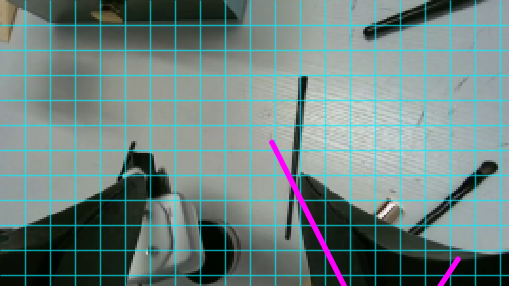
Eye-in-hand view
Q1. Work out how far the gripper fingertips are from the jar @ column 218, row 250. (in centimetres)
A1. 20.0

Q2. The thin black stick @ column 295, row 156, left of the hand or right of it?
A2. right

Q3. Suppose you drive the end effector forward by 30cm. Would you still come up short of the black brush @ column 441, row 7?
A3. no

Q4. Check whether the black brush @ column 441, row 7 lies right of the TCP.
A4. yes

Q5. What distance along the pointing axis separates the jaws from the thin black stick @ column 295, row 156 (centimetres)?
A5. 12.0

